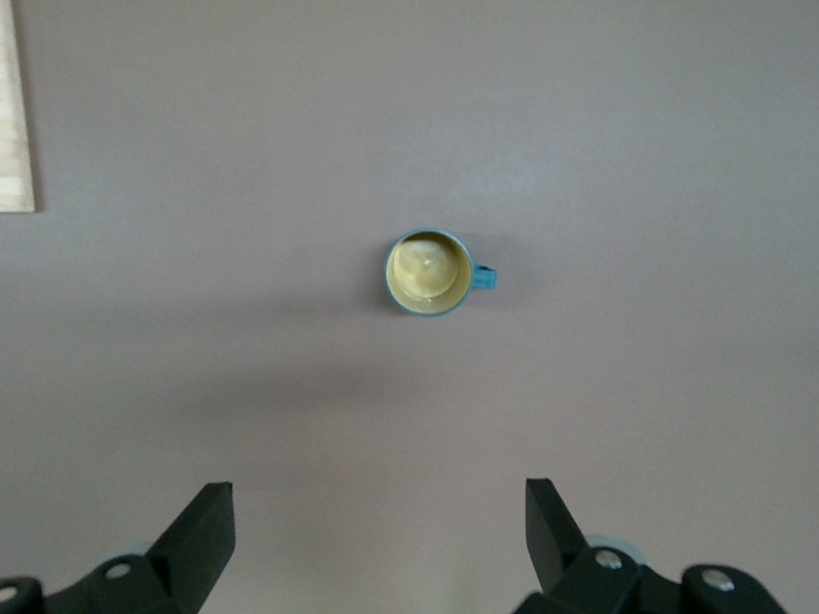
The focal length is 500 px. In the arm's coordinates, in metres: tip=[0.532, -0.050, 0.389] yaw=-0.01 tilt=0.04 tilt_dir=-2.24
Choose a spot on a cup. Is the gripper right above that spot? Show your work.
Cup: at (430, 269)
Going straight down, the gripper lands at: (407, 312)
Error right in the picture ~ 0.027 m
Error up in the picture ~ 0.047 m
Picture right, in the arm's axes = (cos(yaw), sin(yaw)) = (cos(-0.01), sin(-0.01)) = (1.000, -0.010)
Picture up, in the arm's axes = (-sin(yaw), cos(yaw)) = (0.010, 1.000)
Move = error right * picture right + error up * picture up = 0.027 * (1.000, -0.010) + 0.047 * (0.010, 1.000) = (0.027, 0.047) m
Target = tip + move = (0.532, -0.050) + (0.027, 0.047) = (0.559, -0.003) m
Length of the move = sqrt(0.027**2 + 0.047**2) = 0.054 m
Lined up (within 0.02 m)? 0.054 >= 0.02, so no
